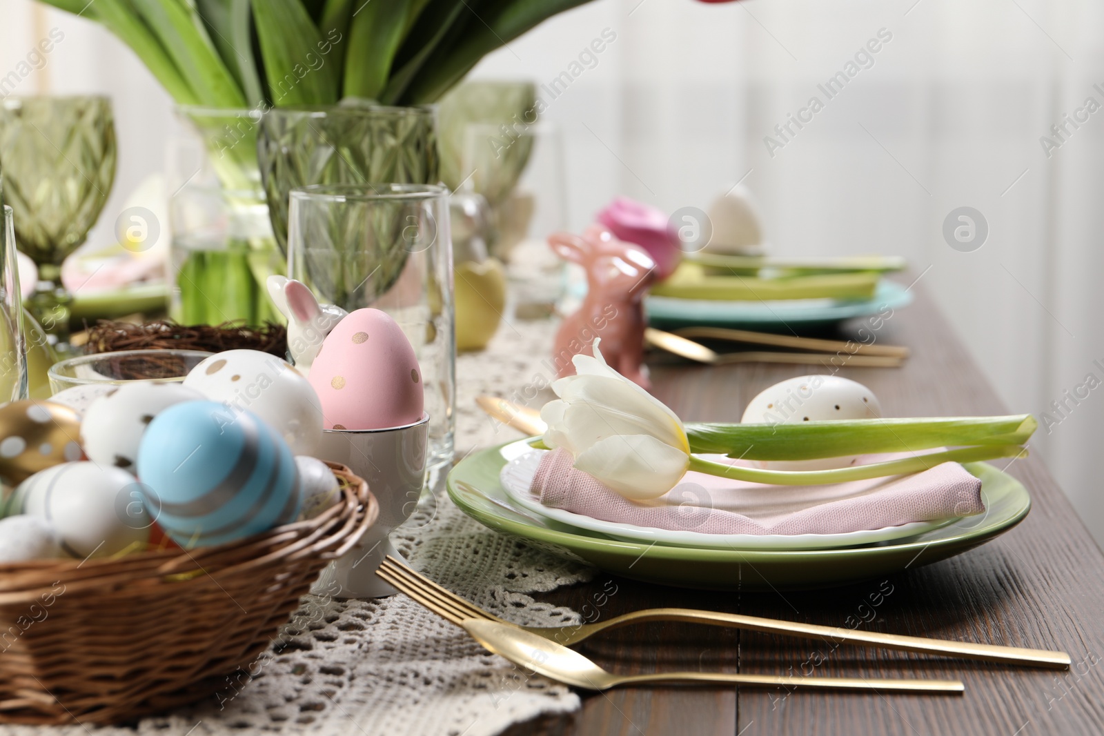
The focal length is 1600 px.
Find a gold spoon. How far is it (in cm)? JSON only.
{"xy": [597, 677], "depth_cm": 50.9}
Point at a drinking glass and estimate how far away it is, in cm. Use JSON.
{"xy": [388, 277], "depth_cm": 69.0}
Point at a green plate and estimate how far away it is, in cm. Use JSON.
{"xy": [735, 565], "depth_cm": 54.7}
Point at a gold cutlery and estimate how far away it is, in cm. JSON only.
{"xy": [713, 618], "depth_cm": 53.2}
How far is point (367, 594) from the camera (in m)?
0.580
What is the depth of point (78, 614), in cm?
45.2
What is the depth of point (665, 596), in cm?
57.1
